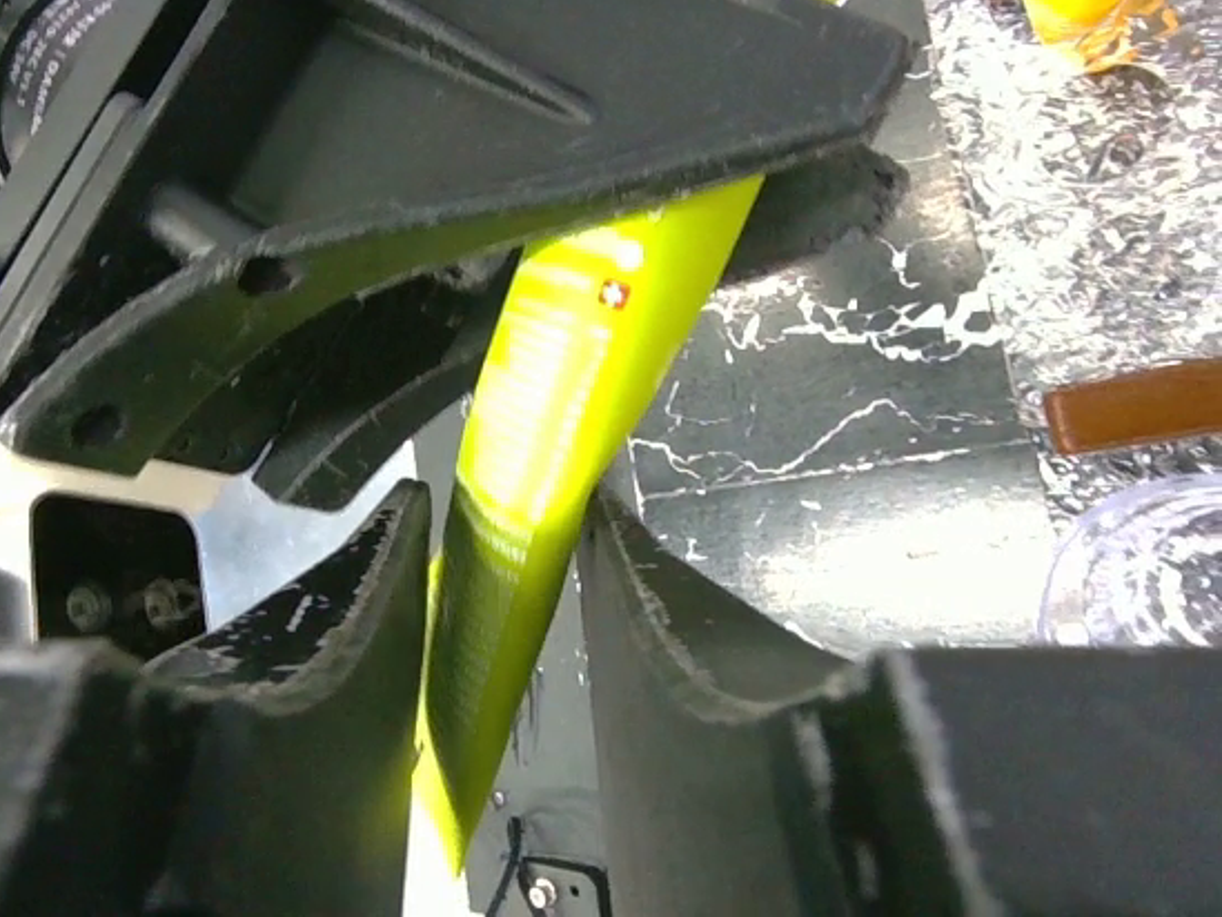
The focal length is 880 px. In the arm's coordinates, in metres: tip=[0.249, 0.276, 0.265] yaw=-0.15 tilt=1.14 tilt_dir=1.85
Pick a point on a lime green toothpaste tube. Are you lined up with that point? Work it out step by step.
Lime green toothpaste tube: at (606, 303)
Spot straight below the gripper: (954, 489)
Offset right in the picture ≈ 0.034 m (as if seen from straight overhead; perspective puts the point's pixel left of the landing spot)
Offset up in the picture ≈ 0.026 m
Picture right, in the arm's axes = (cos(yaw), sin(yaw)) = (cos(-0.15), sin(-0.15)) = (0.989, -0.149)
Picture up, in the arm's axes = (-sin(yaw), cos(yaw)) = (0.149, 0.989)
Move = offset right × picture right + offset up × picture up = 0.034 × (0.989, -0.149) + 0.026 × (0.149, 0.989) = (0.038, 0.021) m
Target = tip + move = (0.249, 0.276) + (0.038, 0.021) = (0.287, 0.297) m
Length of the move = √(0.038² + 0.021²) = 0.043 m
Lined up (within 0.02 m)? 0.043 ≥ 0.02, so no
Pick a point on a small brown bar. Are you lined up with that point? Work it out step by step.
Small brown bar: at (1169, 403)
Spot straight below the gripper: (954, 489)
Offset right in the picture ≈ 0.077 m
Offset up in the picture ≈ 0.023 m
Picture right, in the arm's axes = (cos(yaw), sin(yaw)) = (cos(-0.15), sin(-0.15)) = (0.989, -0.149)
Picture up, in the arm's axes = (-sin(yaw), cos(yaw)) = (0.149, 0.989)
Move = offset right × picture right + offset up × picture up = 0.077 × (0.989, -0.149) + 0.023 × (0.149, 0.989) = (0.080, 0.011) m
Target = tip + move = (0.249, 0.276) + (0.080, 0.011) = (0.329, 0.287) m
Length of the move = √(0.080² + 0.011²) = 0.081 m
Lined up (within 0.02 m)? 0.081 ≥ 0.02, so no
